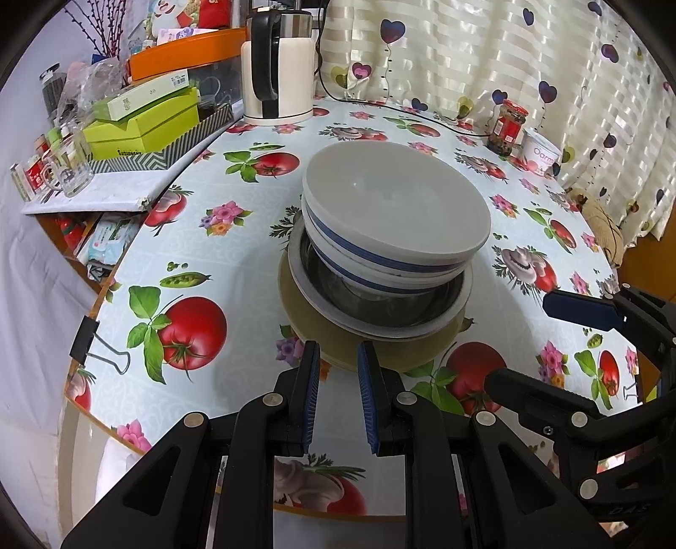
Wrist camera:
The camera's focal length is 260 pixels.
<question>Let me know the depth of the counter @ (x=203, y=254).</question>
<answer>About 23.4 centimetres</answer>
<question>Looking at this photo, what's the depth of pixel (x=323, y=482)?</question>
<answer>About 13.7 centimetres</answer>
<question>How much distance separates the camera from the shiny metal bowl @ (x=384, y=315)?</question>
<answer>About 15.4 centimetres</answer>
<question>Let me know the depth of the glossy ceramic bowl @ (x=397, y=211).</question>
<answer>About 14.6 centimetres</answer>
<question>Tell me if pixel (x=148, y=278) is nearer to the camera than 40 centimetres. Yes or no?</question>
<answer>Yes</answer>
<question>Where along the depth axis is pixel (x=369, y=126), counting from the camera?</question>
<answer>About 43.5 centimetres</answer>
